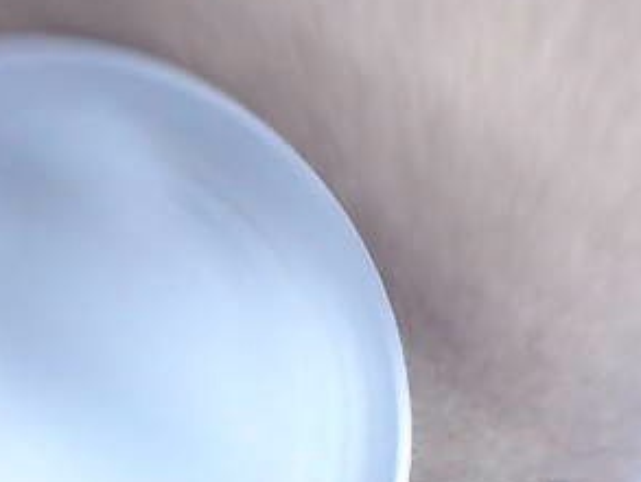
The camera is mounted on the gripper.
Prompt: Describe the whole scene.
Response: A pale, bluish-white dish with a curved rim fills the lower left of the view, cut off by the edges of the photo. Around it is a plain brownish-grey surface that looks blurry, with a darker shadow beside the rim. Nothing can be seen on the visible part of the dish.

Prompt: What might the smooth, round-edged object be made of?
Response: Glazed ceramic or smooth plastic

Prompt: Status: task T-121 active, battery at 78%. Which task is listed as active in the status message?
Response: T-121

Prompt: Could you estimate how far the plate at [40, 410] is from the camera? Round it.
Response: 27 centimetres

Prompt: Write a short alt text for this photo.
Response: A pale, bluish-white round dish partly in view on a blurry brownish-grey surface.

